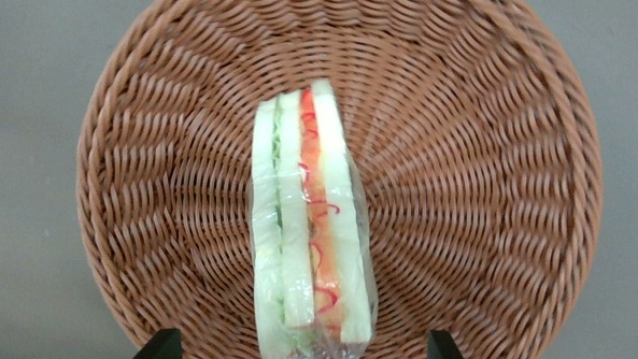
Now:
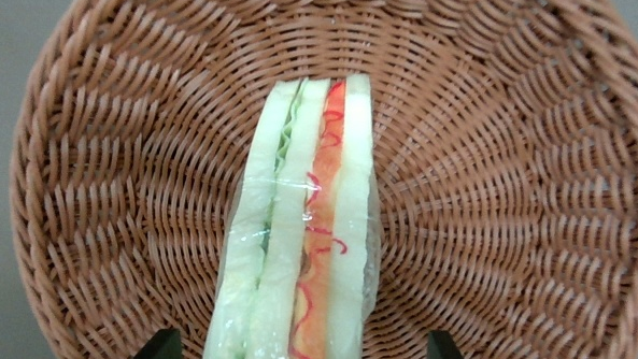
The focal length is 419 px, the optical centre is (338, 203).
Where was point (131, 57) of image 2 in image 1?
[146, 114]
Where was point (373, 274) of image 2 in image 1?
[363, 222]
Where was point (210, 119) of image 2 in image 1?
[216, 146]
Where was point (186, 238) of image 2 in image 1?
[221, 245]
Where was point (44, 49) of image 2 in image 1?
[84, 124]
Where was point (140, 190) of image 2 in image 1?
[176, 217]
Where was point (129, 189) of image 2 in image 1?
[167, 218]
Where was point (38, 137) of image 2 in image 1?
[94, 192]
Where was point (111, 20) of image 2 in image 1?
[126, 91]
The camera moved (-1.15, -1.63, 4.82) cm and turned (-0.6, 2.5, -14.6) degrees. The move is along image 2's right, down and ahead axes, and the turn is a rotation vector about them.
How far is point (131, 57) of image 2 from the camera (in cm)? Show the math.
In image 1: (146, 114)
Lens distortion: small
With the camera's turn undone = (146, 114) rotated by (0.6, -2.5, 14.6) degrees = (153, 59)
Disparity in x = 153 - 131 = 22 px
Pixels from centre = 153 - 338 = -185 px
Depth = (focal length · move right - pixels from centre · move ahead) / disparity = (419 · (-1.15) - (-185) · 4.82) / 22 = (-481.85 - (-891.7)) / 22 = 409.85 / 22 = 18.6 cm
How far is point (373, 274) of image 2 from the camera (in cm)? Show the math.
In image 1: (363, 222)
Lens distortion: small
With the camera's turn undone = (363, 222) rotated by (0.6, -2.5, 14.6) degrees = (340, 221)
Disparity in y = 221 - 274 = -53 px
Pixels from centre = 221 - 203 = 18 px
Depth = (focal length · move down - pixels from centre · move ahead) / disparity = (419 · (-1.63) - 18 · 4.82) / (-53) = (-682.97 - 86.76) / (-53) = -769.73 / (-53) = 14.5 cm
